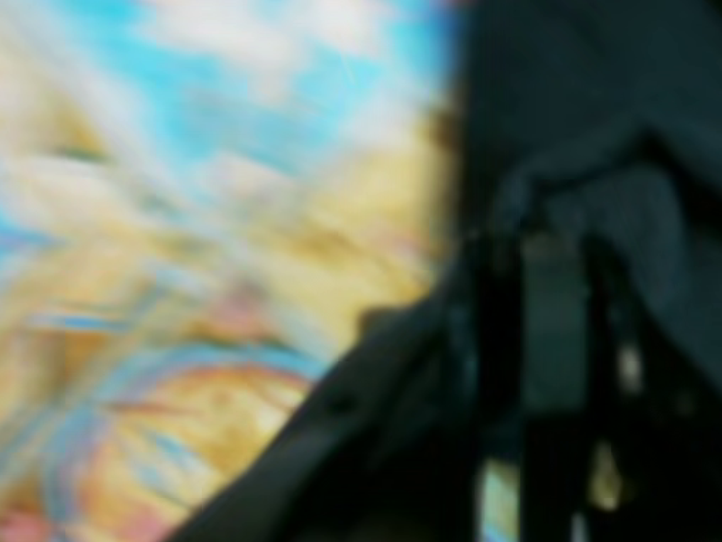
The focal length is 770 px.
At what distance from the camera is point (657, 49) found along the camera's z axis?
142 millimetres

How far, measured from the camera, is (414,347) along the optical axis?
0.095 metres

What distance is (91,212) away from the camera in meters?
0.180

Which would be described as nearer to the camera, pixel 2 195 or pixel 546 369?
pixel 546 369

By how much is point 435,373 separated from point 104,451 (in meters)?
0.114

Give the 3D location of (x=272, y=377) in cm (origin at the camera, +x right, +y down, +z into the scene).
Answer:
(-1.8, 2.3, 17.0)

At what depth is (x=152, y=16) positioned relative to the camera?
0.570 feet

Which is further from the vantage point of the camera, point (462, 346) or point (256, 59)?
point (256, 59)

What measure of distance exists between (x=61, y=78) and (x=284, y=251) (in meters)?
0.058

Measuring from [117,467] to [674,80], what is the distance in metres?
0.143

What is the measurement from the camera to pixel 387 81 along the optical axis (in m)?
0.160

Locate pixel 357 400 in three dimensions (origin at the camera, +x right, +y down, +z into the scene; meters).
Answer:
(0.000, 0.014, 0.087)

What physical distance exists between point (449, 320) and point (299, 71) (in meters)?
0.084

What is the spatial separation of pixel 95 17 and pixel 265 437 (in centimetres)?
9.2

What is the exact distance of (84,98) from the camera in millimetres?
179

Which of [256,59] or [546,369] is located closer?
[546,369]

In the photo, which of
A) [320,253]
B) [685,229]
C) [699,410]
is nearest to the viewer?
[699,410]

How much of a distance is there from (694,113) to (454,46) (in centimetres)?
4.8

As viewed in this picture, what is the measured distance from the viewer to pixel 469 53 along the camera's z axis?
153mm

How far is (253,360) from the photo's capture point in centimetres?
17.1

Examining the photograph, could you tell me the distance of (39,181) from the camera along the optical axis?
18.3 cm

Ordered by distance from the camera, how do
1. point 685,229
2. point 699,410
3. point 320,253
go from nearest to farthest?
1. point 699,410
2. point 685,229
3. point 320,253

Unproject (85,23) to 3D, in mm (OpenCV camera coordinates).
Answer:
(-54, -50, 178)
